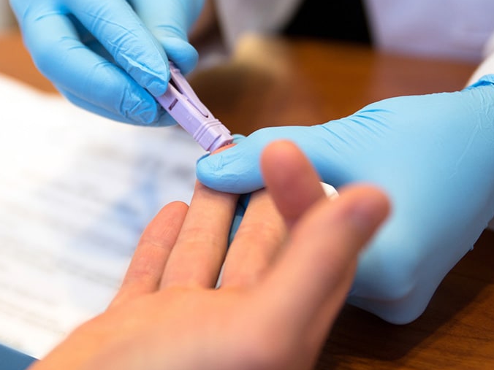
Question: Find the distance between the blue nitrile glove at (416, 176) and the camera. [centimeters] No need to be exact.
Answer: 33 centimeters

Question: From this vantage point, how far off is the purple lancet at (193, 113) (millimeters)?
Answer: 382 millimeters

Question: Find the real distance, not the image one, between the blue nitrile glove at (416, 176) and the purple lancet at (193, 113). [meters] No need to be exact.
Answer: 0.11 meters

